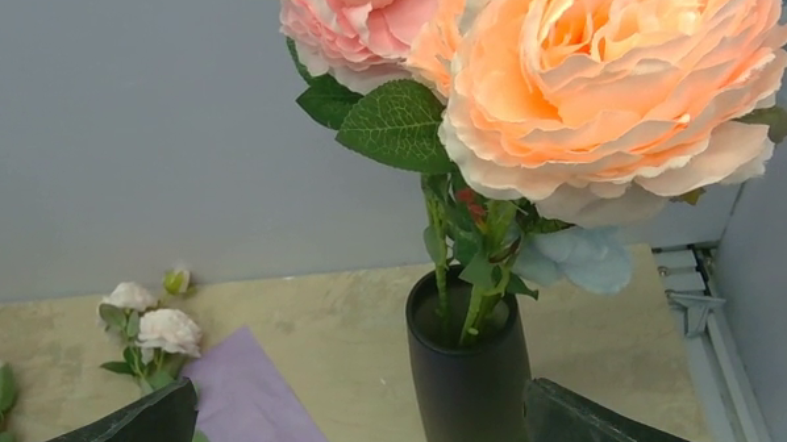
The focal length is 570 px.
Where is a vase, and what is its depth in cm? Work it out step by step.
Pixel: (469, 390)
Edge pixels: (415, 384), (529, 364)
Size in pixels = sqrt((529 - 415)^2 + (384 - 364)^2) = 116 px
Actual size ≈ 8.1 cm
Depth = focal length * actual size / size in pixels = 570 * 8.1 / 116 = 39.8 cm
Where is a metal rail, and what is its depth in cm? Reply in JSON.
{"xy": [728, 362], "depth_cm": 53.1}
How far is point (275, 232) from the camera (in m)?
0.64
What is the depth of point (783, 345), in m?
0.47
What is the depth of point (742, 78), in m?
0.13
